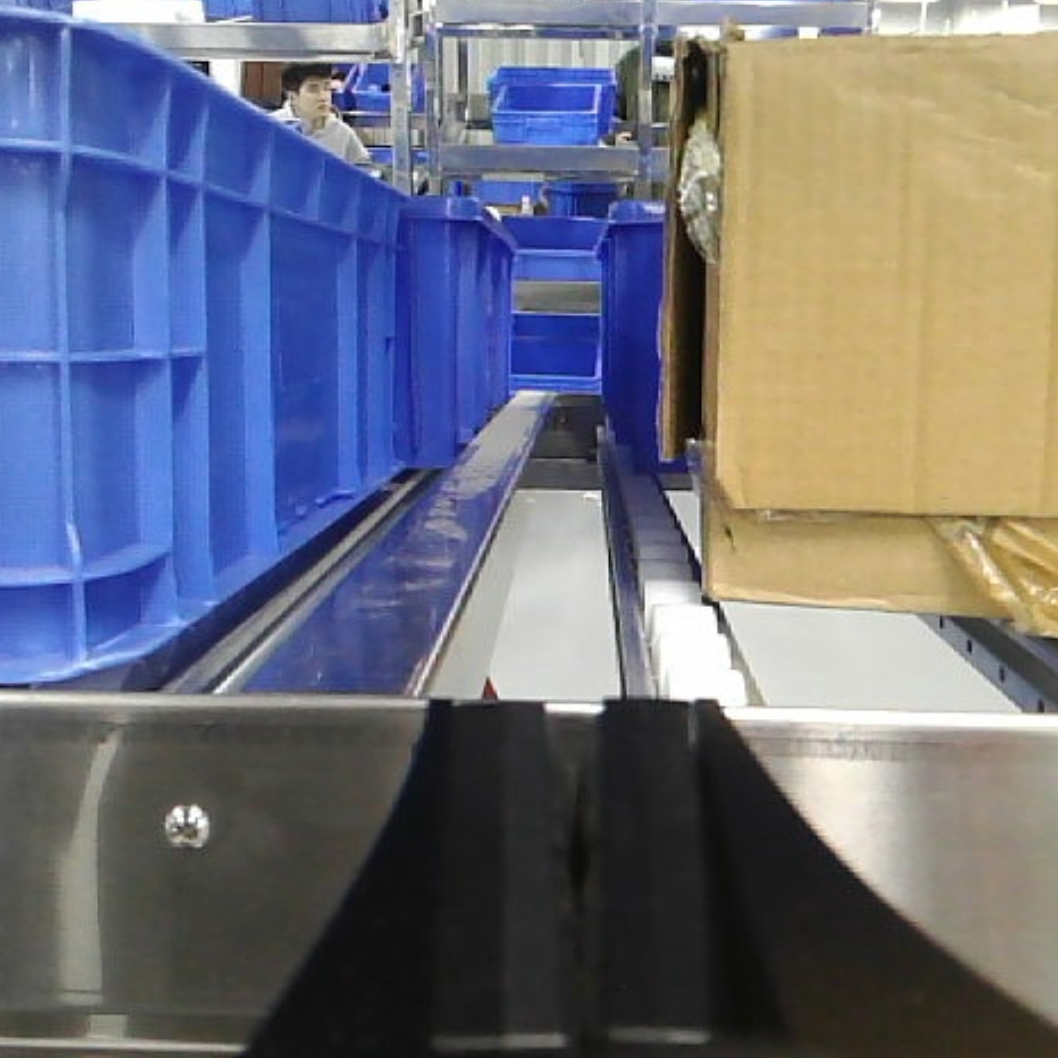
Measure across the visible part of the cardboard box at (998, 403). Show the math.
Physical span ≈ 18.9 cm
Edges: (998, 37), (998, 616)
Apparent span = 616 - 37 = 579 px
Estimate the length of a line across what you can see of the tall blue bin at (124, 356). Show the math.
Physical span ≈ 15.8 cm
Edges: (124, 35), (124, 661)
Apparent span = 661 - 35 = 626 px
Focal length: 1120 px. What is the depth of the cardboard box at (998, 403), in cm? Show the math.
Depth = focal length × physical span / apparent span = 1120 × 18.9 / 579 = 36.6 cm
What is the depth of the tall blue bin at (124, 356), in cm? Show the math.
Depth = focal length × physical span / apparent span = 1120 × 15.8 / 626 = 28.3 cm
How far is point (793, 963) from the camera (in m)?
0.071
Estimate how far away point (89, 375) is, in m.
0.289
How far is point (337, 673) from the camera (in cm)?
30.4
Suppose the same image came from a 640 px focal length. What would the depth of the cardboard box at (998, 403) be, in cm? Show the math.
Depth = focal length × physical span / apparent span = 640 × 18.9 / 579 = 20.9 cm
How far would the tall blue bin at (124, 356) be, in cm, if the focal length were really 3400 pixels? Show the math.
Depth = focal length × physical span / apparent span = 3400 × 15.8 / 626 = 85.8 cm
